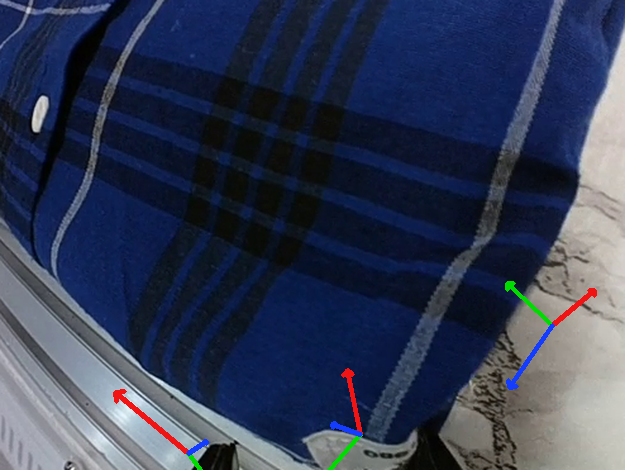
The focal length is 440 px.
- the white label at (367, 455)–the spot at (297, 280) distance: 0.038 meters.
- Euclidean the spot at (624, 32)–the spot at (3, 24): 0.261 meters.
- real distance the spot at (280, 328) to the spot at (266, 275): 0.012 meters.
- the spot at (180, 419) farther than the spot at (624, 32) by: 0.045 meters.
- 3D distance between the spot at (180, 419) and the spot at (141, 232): 0.067 meters.
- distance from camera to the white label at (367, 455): 0.074 meters.
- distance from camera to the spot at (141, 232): 0.108 meters.
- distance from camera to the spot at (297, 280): 0.089 meters.
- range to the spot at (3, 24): 0.167 meters.
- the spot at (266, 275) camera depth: 0.092 meters.
